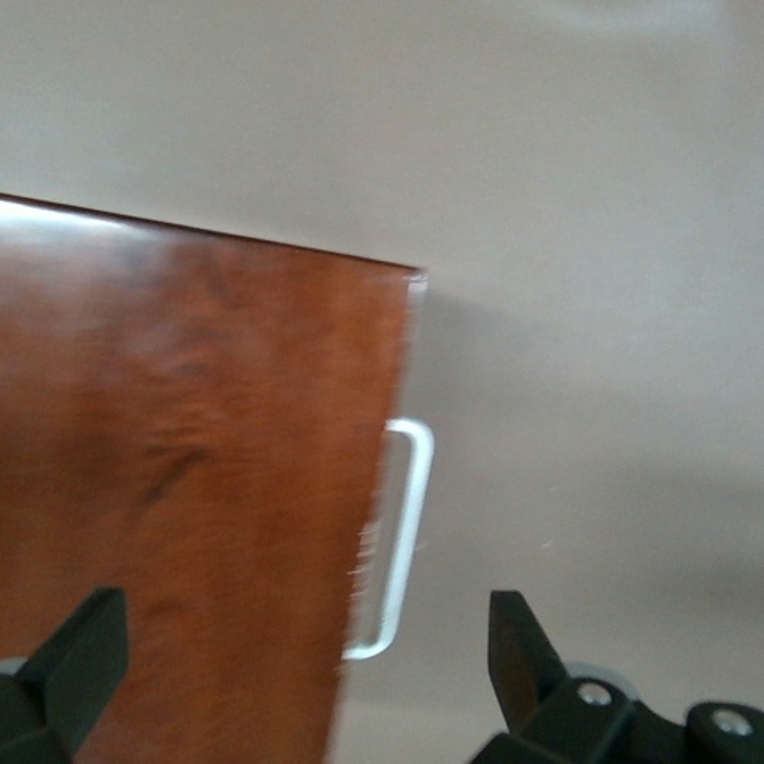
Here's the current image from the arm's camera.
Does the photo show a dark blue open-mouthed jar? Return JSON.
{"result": false}
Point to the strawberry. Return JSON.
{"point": null}
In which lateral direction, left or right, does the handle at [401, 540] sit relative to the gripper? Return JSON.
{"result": "right"}
